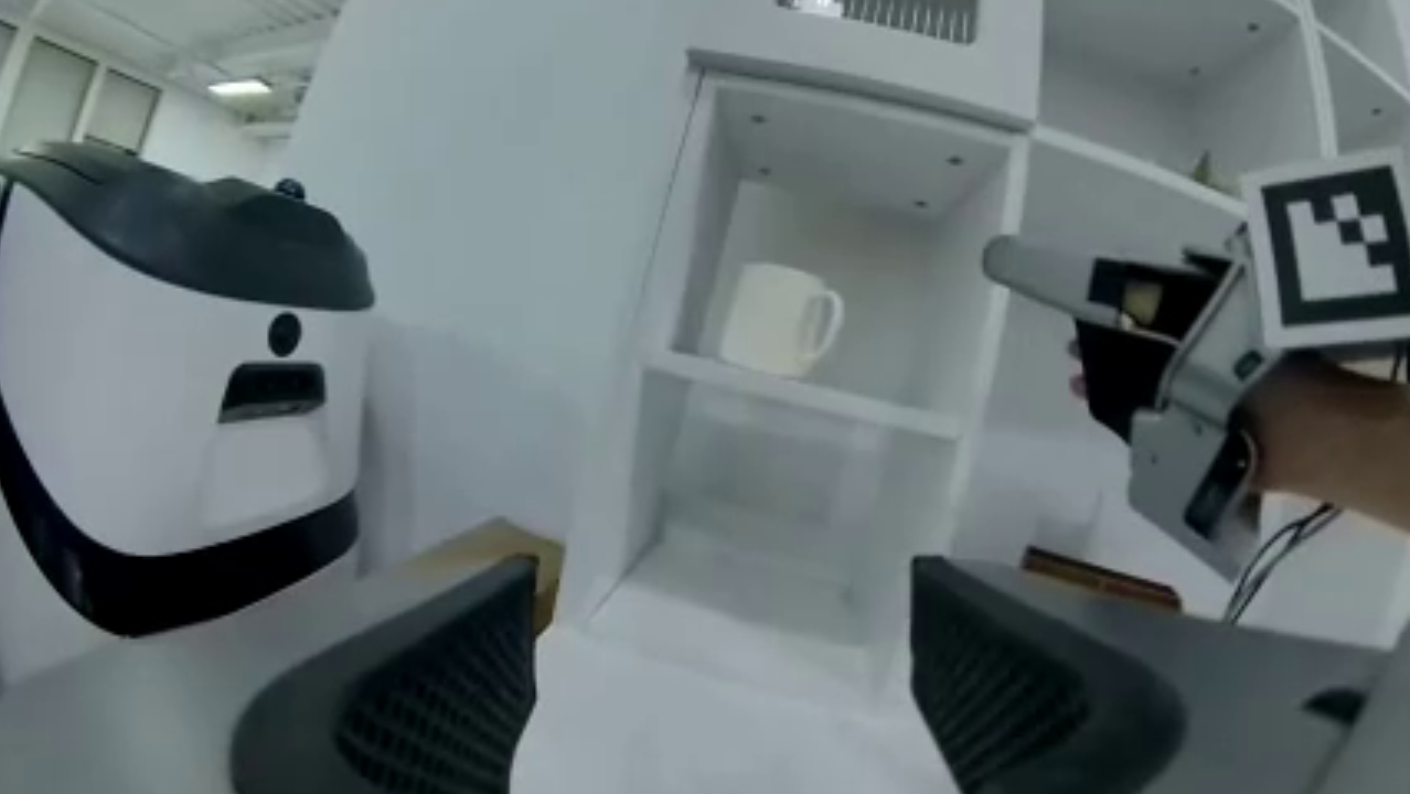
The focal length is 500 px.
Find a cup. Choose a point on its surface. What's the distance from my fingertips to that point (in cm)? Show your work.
Where the fingertips would meet: pixel (757, 554), depth ≈ 11.0 cm
Cup: pixel (789, 319), depth ≈ 42.0 cm
Forward = object depth - fingertip depth = 42.0 - 11.0 = 31.0 cm
Right of the fingertips ≈ 4.8 cm
Down from the fingertips ≈ -5.9 cm
Straight-line distance = √(forward² + right² + down²) = √(31.0² + 4.8² + (-5.9)²) = 31.9 cm
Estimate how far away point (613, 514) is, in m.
0.41
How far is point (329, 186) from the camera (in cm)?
90.2
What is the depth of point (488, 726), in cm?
6.4
